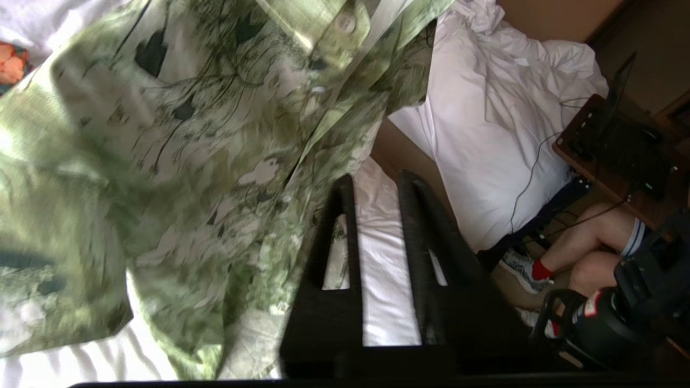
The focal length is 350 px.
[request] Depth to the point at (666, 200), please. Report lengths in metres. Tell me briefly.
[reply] The depth is 1.03 meters.
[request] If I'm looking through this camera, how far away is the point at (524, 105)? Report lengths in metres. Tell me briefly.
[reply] That's 1.35 meters.
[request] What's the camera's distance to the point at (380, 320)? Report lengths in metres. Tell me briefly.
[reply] That's 0.71 meters.
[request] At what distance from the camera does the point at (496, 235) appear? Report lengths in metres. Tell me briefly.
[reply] About 1.43 meters.
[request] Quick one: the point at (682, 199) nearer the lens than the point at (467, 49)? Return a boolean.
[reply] true
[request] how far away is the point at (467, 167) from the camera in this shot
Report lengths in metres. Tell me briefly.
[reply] That's 1.33 meters.
